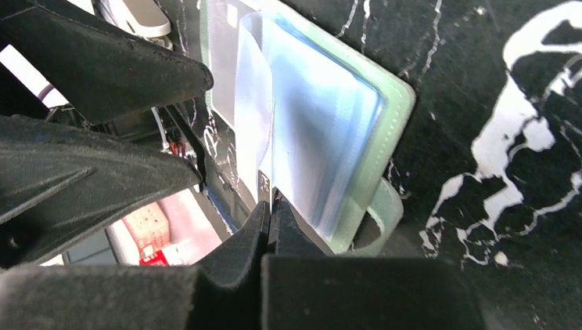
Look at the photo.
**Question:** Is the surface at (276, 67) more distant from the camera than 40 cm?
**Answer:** No

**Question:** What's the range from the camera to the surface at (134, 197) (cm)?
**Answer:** 12.7 cm

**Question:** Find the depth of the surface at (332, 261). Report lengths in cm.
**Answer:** 3.3 cm

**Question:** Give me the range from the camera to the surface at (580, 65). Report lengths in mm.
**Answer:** 77 mm

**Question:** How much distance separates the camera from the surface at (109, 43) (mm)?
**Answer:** 152 mm

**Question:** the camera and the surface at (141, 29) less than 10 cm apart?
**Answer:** No

